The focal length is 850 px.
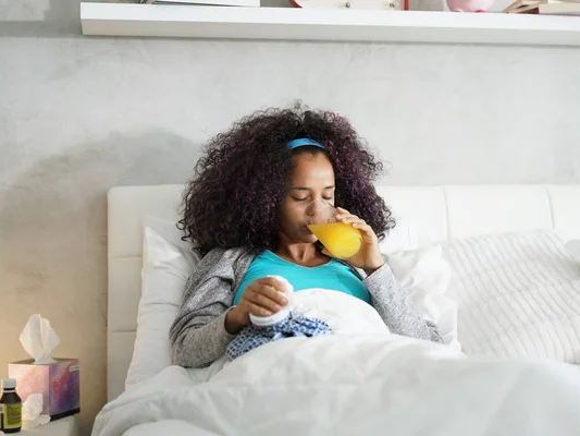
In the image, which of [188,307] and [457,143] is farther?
[457,143]

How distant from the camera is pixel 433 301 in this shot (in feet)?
6.73

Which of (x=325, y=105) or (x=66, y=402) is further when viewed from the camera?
(x=325, y=105)

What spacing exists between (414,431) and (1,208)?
5.14ft

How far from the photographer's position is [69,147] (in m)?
2.36

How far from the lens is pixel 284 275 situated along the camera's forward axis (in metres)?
1.91

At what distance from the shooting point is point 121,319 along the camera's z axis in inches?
88.0

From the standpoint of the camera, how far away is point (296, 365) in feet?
4.30

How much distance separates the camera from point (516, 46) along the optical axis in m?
2.63

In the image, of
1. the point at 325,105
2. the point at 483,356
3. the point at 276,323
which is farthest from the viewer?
the point at 325,105

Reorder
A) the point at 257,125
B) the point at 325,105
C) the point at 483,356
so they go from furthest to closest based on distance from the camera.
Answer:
the point at 325,105
the point at 257,125
the point at 483,356

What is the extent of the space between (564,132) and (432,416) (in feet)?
5.77

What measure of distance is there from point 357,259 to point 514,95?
1.01m

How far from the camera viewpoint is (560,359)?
6.50 ft

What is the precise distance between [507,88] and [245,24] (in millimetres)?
864

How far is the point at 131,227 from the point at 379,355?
111cm

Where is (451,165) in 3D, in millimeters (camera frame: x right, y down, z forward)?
(488, -160, 2589)

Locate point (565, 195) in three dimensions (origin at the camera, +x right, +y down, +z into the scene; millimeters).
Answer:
(803, -65, 2494)

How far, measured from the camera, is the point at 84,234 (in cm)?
237

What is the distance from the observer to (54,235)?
7.74 ft

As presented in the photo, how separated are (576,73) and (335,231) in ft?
4.15

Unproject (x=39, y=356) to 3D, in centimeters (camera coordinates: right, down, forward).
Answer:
(-62, 34, 211)

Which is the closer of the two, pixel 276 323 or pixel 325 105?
pixel 276 323
